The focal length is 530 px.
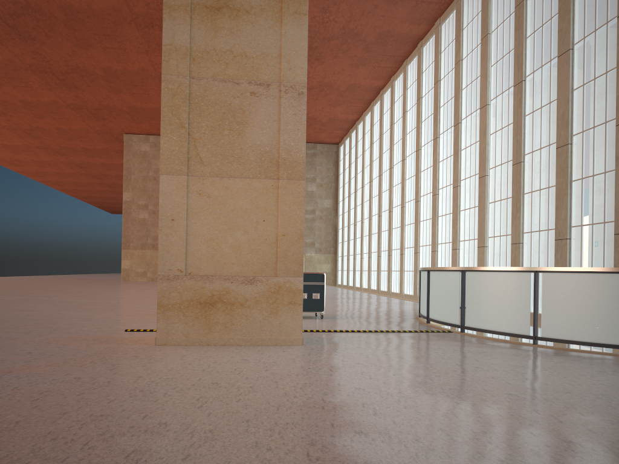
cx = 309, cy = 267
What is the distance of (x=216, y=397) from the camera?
6.64 meters

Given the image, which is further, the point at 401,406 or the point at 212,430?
the point at 401,406

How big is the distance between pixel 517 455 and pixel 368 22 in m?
33.7

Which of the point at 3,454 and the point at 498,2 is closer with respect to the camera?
the point at 3,454

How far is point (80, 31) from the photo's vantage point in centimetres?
3573

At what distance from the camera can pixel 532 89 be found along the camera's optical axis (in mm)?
22467

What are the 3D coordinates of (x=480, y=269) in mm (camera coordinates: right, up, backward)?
(4302, -68, -13429)

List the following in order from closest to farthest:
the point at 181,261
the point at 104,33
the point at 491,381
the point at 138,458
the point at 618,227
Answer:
the point at 138,458 → the point at 491,381 → the point at 181,261 → the point at 618,227 → the point at 104,33

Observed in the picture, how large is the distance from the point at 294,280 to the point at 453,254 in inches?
808

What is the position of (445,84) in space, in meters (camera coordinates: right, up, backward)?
(8.18, 10.93, -32.09)

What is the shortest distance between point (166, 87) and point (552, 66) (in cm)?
1660

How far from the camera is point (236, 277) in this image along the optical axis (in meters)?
11.2

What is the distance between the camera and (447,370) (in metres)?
8.75

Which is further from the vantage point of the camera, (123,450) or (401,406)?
(401,406)

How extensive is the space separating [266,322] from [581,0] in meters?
17.2

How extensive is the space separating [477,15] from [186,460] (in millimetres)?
29305

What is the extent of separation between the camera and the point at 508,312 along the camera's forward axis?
1266 centimetres

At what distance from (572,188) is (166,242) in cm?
1543

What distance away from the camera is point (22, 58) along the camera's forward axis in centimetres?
4072

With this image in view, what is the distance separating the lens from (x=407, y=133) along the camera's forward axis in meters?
39.2

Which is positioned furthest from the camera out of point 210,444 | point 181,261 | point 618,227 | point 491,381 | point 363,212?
point 363,212

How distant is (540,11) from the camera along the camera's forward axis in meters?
22.0

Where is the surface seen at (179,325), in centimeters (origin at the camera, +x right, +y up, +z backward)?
(-269, -121, -1107)
